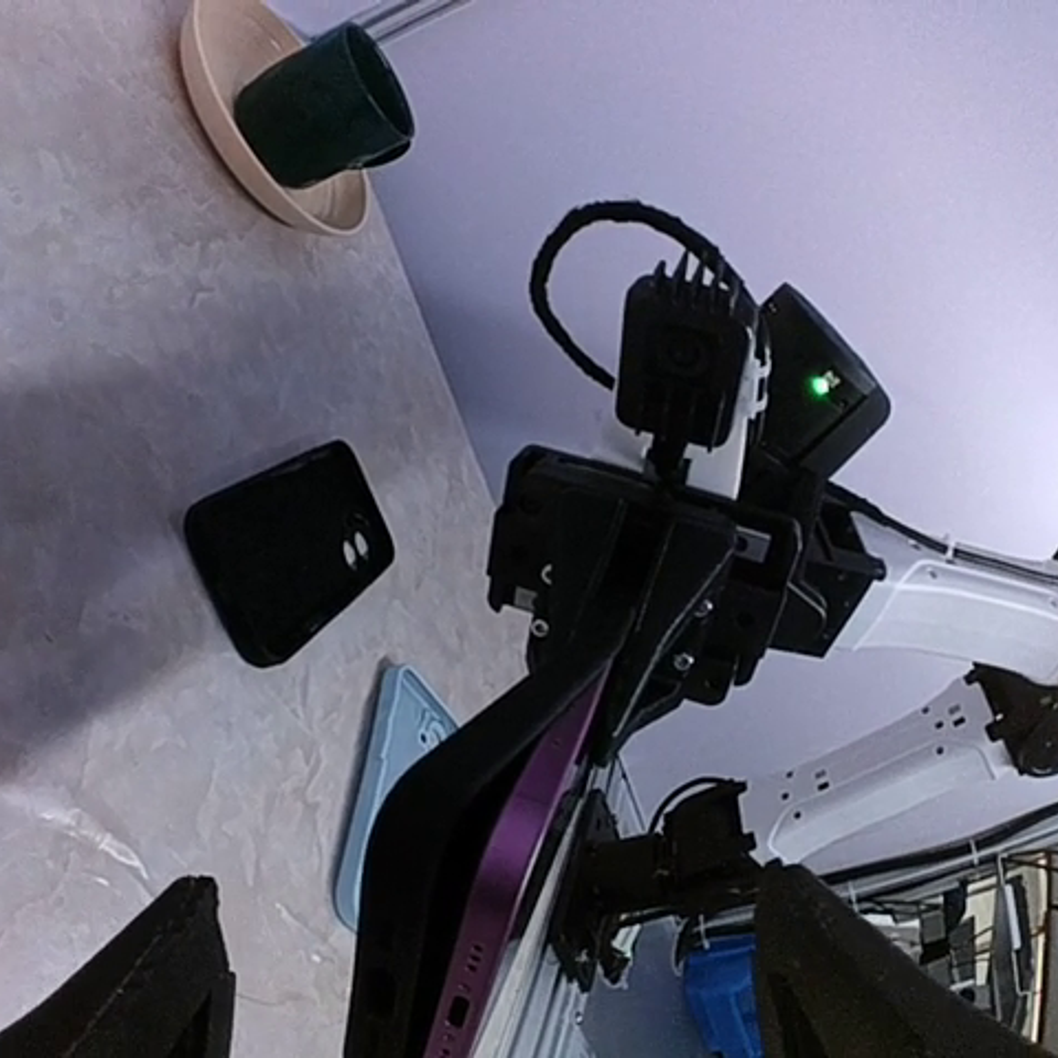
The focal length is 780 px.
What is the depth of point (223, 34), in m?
0.41
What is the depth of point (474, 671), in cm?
52.5
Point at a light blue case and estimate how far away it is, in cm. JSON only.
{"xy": [413, 721], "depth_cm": 41.4}
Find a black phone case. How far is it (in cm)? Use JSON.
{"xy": [289, 541], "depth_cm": 35.7}
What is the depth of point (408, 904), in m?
0.11
